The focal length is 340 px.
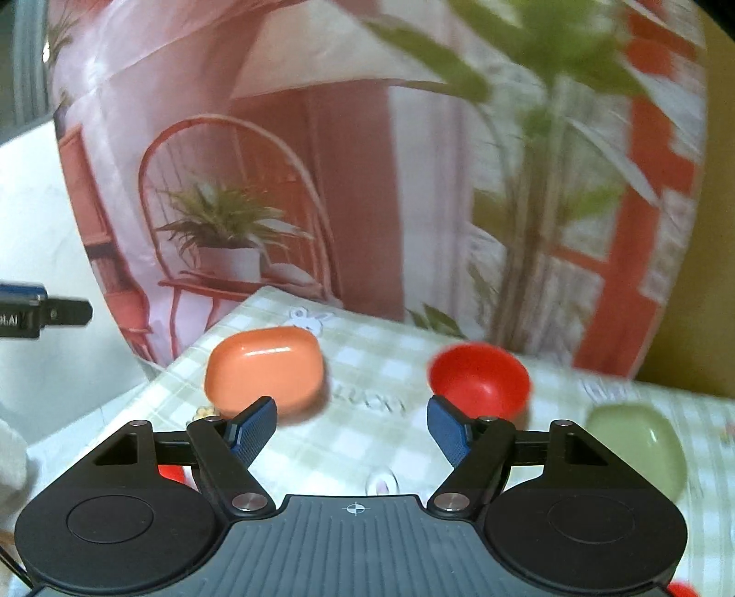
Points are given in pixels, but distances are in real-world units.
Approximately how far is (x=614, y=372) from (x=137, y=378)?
4.728ft

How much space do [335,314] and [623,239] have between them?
0.450m

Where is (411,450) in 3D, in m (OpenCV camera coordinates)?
(0.065, 0.138, 0.344)

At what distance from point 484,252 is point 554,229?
0.341 ft

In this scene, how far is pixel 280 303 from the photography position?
603mm

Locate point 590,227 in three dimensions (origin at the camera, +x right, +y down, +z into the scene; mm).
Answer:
(298, -117, 340)

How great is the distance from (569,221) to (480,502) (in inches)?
16.33

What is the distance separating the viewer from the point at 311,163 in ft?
1.459

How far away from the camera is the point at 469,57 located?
0.282 meters

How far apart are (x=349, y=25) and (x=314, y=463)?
19.79 inches

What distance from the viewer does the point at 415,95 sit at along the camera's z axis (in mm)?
335

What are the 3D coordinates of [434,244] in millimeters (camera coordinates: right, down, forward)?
(117, -107, 463)

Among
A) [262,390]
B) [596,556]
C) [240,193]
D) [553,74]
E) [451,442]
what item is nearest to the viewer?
[596,556]

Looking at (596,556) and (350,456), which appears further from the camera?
(350,456)

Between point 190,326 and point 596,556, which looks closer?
point 596,556

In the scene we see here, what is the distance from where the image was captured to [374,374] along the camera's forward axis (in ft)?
1.461

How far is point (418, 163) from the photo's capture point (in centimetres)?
39.4

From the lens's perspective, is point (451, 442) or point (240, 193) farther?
point (240, 193)

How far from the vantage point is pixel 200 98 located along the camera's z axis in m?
0.416

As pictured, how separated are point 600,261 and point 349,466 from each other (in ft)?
1.307

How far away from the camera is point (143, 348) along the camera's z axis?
0.894 meters

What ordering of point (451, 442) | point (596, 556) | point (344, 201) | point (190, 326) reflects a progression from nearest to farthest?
point (596, 556) < point (451, 442) < point (344, 201) < point (190, 326)

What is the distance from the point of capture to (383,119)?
14.50 inches
